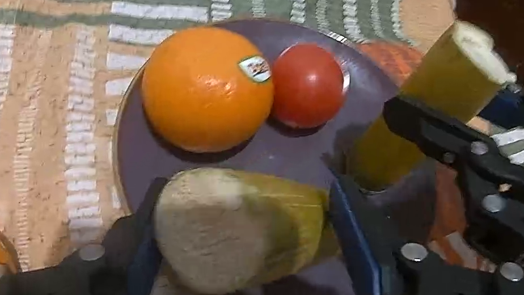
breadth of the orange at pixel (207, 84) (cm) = 6.4
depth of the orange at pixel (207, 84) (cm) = 15.6
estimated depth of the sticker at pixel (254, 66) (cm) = 16.7
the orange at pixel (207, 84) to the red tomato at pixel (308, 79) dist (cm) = 6.0
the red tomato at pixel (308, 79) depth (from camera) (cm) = 18.9
